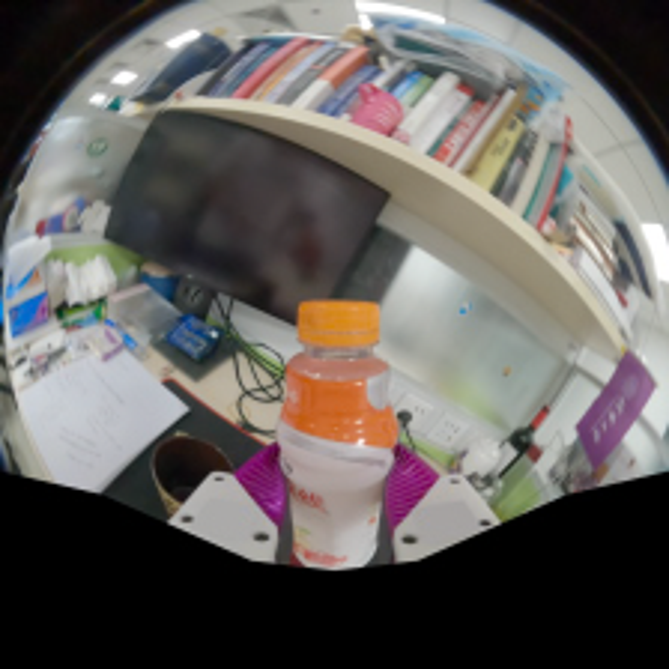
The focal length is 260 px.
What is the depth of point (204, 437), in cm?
34.3
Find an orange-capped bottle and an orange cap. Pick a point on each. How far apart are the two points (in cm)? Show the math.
Orange-capped bottle: pixel (338, 431), depth ≈ 9.3 cm
Orange cap: pixel (350, 330), depth ≈ 9.8 cm
Gap in the image plane ≈ 3.8 cm
Depth gap = 9.8 − 9.3 = 0.5 cm
Distance = √(gap in the image plane² + depth gap²) = √(3.8² + 0.5²) = 3.8 cm
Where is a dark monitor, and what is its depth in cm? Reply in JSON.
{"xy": [267, 222], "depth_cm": 43.8}
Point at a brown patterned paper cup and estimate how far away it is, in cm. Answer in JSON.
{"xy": [183, 464], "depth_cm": 23.3}
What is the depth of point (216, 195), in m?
0.402
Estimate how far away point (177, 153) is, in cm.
34.7
